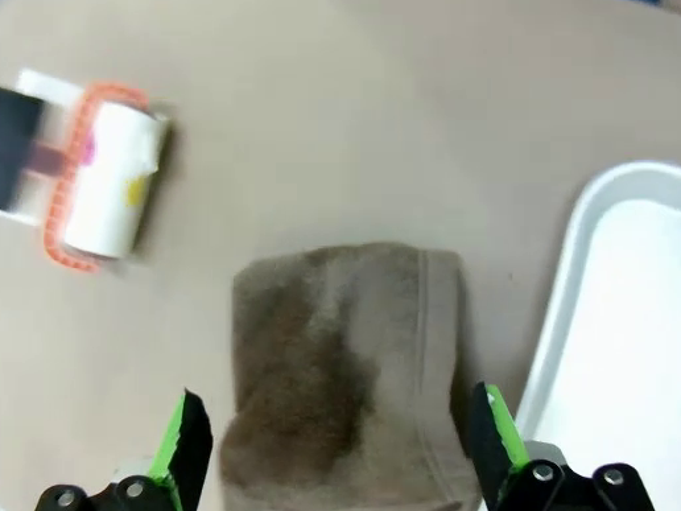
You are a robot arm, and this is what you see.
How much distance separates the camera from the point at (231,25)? 0.346 metres
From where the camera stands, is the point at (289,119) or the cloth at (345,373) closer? The cloth at (345,373)
